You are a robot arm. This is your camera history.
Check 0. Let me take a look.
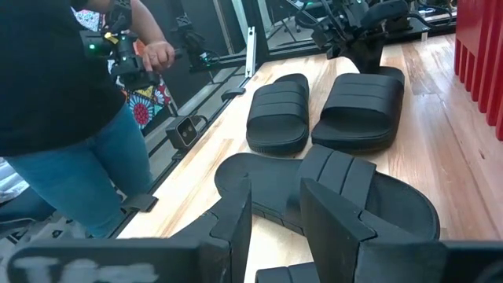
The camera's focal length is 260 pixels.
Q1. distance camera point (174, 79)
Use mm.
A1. 2600 millimeters

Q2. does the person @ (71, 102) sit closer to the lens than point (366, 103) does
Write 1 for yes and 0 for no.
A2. 0

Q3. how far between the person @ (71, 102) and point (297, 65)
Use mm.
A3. 543 millimeters

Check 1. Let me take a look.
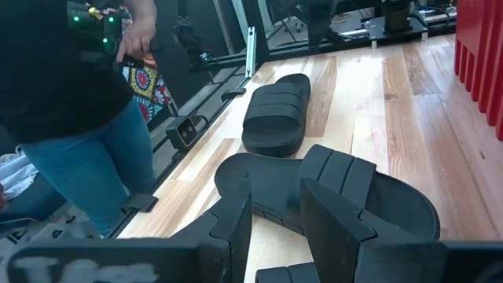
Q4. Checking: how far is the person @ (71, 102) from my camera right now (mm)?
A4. 560 millimeters

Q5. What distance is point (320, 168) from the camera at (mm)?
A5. 245 millimeters

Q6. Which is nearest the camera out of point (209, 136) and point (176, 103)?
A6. point (209, 136)

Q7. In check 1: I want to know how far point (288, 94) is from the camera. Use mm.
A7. 400 millimeters

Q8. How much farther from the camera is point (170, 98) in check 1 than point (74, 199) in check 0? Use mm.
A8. 1970 millimeters

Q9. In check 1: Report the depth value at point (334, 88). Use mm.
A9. 511 millimeters

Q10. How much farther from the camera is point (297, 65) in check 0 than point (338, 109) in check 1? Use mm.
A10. 240 millimeters

